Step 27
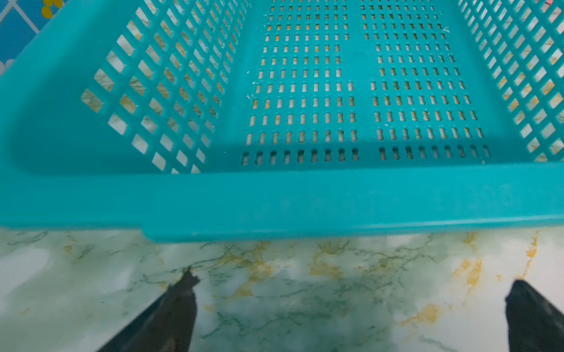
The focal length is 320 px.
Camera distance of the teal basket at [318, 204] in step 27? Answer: 0.086 m.
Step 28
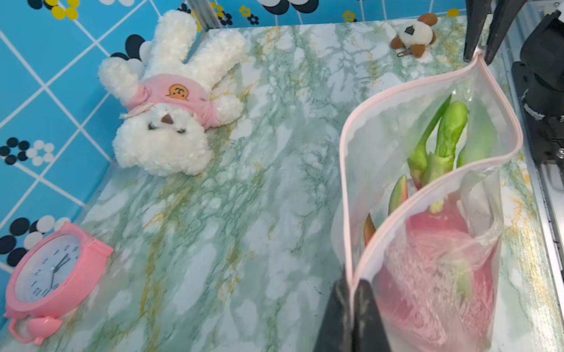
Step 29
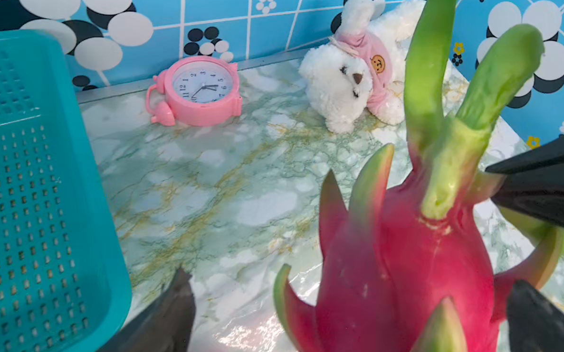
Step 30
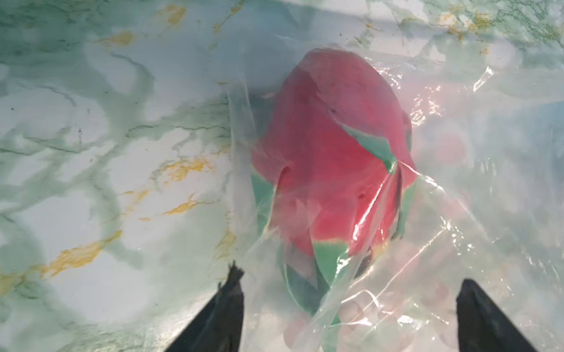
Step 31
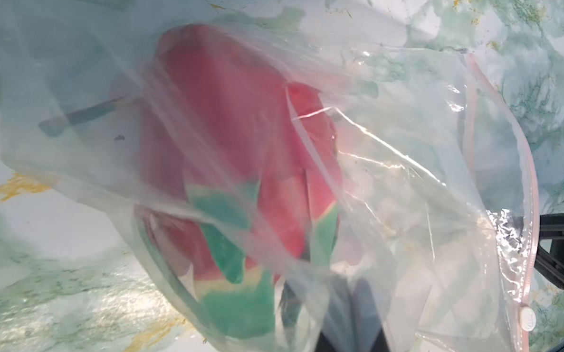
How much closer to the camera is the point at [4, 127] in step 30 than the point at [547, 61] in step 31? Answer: 0.144 m.
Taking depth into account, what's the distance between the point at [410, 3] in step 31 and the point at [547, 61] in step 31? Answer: 0.251 m.
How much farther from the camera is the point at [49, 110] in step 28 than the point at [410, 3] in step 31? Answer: 0.352 m.
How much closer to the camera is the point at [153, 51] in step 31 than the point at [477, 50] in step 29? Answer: 0.496 m.
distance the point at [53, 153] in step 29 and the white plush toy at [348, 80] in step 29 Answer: 0.401 m.
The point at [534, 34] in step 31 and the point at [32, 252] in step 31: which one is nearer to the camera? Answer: The point at [32, 252] in step 31.
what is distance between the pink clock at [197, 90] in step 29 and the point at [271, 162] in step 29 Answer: 0.153 m.
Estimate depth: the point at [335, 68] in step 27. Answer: 0.254 m.
